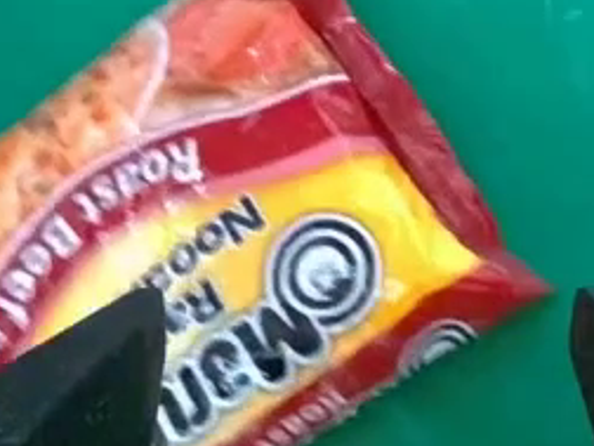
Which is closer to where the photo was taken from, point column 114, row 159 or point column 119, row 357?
point column 119, row 357
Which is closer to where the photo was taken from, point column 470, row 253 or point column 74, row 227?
point column 470, row 253
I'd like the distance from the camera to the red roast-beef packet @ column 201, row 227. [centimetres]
16.4
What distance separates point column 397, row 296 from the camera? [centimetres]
14.6
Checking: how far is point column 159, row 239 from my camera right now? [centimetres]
16.7
